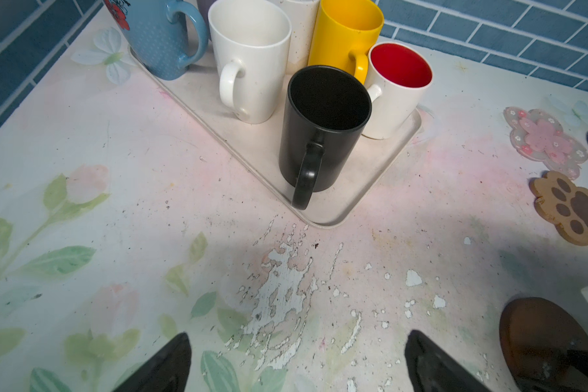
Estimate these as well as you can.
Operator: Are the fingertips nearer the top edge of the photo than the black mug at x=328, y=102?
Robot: no
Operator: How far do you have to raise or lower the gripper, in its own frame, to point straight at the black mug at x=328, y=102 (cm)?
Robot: up by 7.6 cm
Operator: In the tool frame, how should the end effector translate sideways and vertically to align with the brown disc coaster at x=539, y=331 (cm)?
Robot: right by 26.9 cm and down by 13.5 cm
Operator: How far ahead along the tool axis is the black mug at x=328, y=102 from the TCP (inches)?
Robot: 8.3 in
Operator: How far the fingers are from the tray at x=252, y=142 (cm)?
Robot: 24.5 cm
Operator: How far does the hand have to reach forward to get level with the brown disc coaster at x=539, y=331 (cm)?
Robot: 9.8 cm
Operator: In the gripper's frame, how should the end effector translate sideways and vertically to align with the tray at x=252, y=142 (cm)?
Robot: left by 6.2 cm and up by 3.0 cm
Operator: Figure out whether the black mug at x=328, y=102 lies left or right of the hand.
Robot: right
